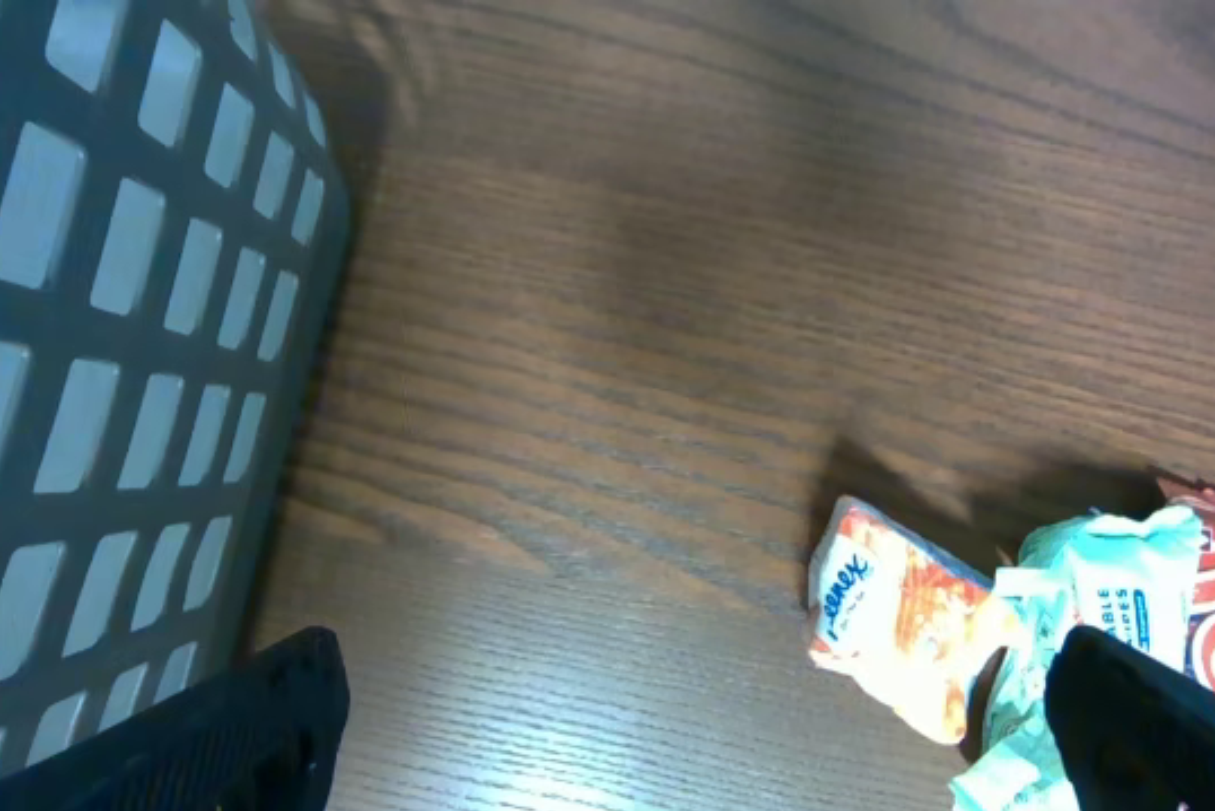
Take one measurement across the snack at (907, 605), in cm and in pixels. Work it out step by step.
True span ≈ 4.7 cm
Edge pixels: (861, 683), (940, 552)
Span in pixels = √((940 − 861)² + (683 − 552)²) = 153 px
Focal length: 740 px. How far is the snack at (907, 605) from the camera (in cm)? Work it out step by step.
Distance from the camera = focal length × true span / span in pixels = 740 × 4.7 / 153 = 22.7 cm
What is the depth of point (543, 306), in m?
0.265
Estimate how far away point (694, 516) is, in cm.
25.8
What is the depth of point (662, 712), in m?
0.252
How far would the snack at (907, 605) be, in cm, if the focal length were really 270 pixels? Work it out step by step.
Distance from the camera = focal length × true span / span in pixels = 270 × 4.7 / 153 = 8.3 cm
